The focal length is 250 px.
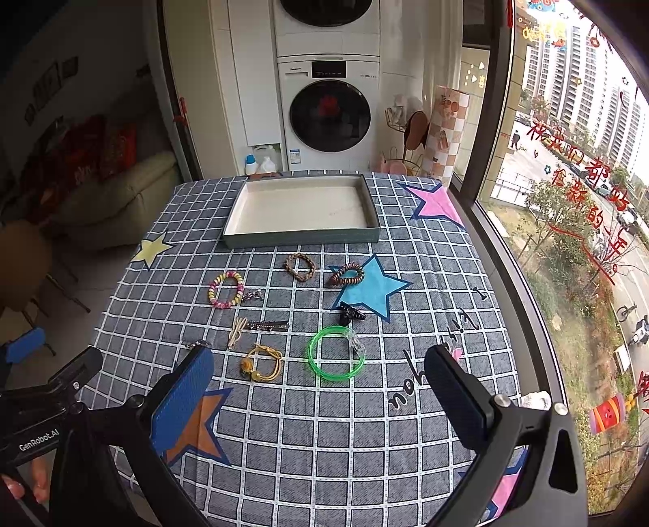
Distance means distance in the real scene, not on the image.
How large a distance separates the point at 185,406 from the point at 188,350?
0.300 meters

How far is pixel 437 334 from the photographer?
1.094ft

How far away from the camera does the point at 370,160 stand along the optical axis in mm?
1546

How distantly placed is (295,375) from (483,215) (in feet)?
4.334

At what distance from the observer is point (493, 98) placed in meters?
0.731

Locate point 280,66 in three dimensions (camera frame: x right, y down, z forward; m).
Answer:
(-0.218, -1.231, 1.060)

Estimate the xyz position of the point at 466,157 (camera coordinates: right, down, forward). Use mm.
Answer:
(848, -681, 1121)

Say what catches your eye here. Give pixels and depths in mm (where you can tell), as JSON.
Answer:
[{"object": "yellow cord bracelet", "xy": [262, 362]}, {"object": "empty shallow tray", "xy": [300, 240], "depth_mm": 452}, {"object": "pink-yellow bead bracelet", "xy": [226, 289]}, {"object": "brown braided bracelet", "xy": [299, 267]}, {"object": "green bangle", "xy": [336, 352]}, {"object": "dark coil hair tie", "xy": [346, 274]}]

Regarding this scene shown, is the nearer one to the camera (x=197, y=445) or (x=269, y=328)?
(x=197, y=445)

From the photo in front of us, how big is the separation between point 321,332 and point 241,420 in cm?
16.5

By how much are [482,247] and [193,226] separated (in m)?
1.254

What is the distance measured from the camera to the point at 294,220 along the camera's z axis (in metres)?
0.504

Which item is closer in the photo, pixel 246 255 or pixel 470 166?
pixel 246 255

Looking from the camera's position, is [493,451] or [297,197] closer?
[493,451]

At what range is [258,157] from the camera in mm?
1523

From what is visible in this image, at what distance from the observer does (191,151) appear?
1.125 m

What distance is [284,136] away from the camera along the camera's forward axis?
57.31 inches

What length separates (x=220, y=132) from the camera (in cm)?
111.8
